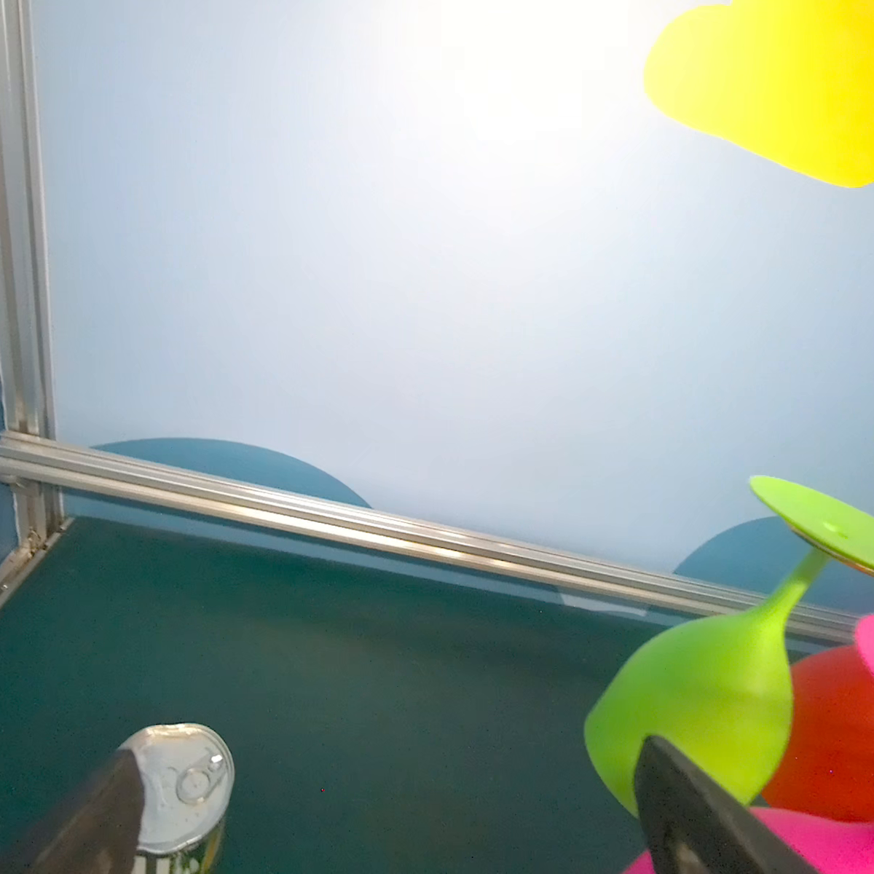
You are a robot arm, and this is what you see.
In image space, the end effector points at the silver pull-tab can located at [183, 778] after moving down.
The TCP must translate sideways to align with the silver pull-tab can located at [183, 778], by 11.8 cm left.
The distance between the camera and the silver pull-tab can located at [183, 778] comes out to 29.5 cm.
